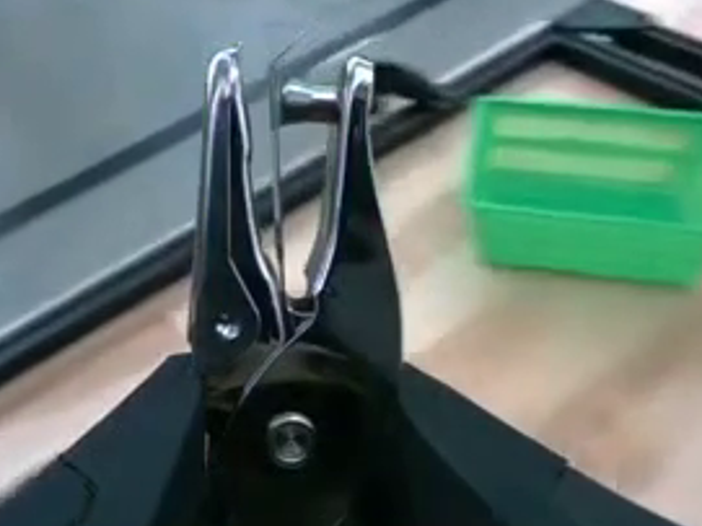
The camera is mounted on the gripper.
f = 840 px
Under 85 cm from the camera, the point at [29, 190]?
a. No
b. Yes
a
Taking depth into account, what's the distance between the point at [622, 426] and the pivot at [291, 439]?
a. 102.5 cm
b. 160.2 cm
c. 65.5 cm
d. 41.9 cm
d
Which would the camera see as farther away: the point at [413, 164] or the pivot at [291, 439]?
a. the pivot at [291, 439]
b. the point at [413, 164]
b
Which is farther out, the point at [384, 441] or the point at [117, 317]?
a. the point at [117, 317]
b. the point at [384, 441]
a
